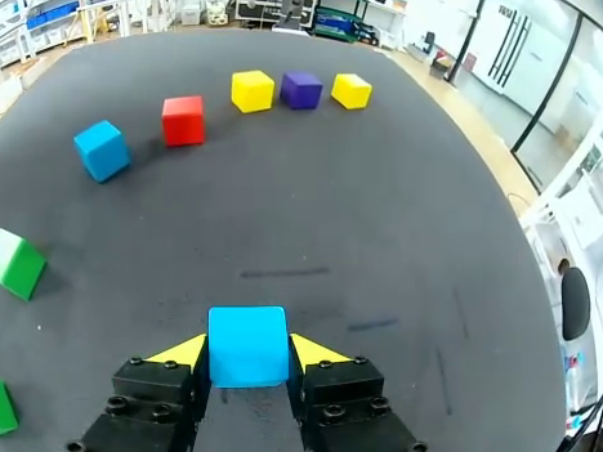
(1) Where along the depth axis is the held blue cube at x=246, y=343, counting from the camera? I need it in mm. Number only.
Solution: 92
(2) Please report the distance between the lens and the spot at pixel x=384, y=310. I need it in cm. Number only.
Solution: 15.4
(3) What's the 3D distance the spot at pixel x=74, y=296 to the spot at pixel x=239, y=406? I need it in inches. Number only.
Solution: 4.3
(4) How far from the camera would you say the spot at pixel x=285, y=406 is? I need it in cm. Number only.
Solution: 11.1
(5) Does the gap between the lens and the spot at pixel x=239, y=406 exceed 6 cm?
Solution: Yes
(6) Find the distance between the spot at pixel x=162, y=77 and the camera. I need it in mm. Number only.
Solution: 258
